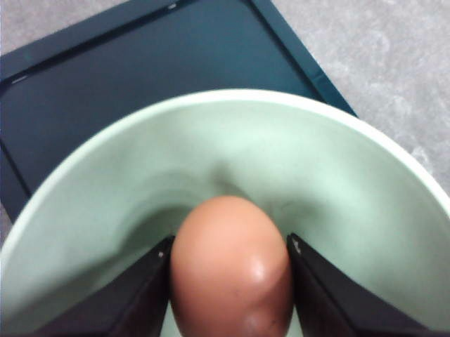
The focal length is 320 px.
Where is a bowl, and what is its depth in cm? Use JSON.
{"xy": [333, 182], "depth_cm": 12.1}
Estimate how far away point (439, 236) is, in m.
0.10
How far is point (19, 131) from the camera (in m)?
0.15
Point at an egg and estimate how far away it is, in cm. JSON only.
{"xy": [232, 276], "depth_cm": 9.7}
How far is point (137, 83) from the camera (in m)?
0.16
